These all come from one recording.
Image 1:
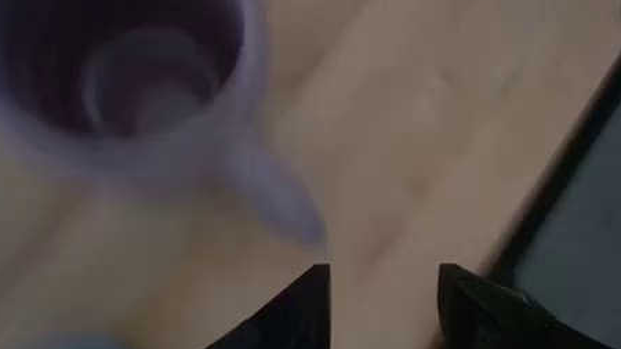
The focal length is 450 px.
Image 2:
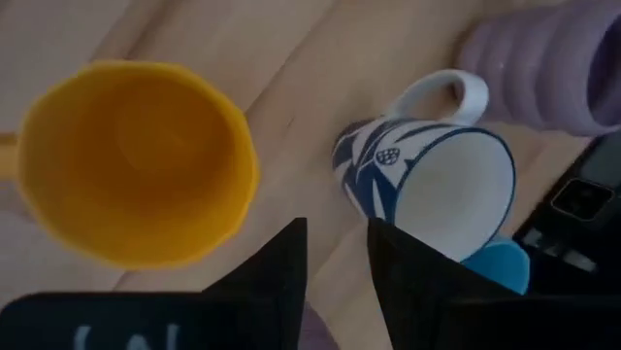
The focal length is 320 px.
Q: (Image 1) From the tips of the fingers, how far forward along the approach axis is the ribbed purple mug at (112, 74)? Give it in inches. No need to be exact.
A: 5
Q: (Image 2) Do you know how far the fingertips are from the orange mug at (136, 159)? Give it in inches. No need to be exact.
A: 6
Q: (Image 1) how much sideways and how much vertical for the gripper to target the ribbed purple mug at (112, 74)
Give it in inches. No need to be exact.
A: left: 5 / up: 2
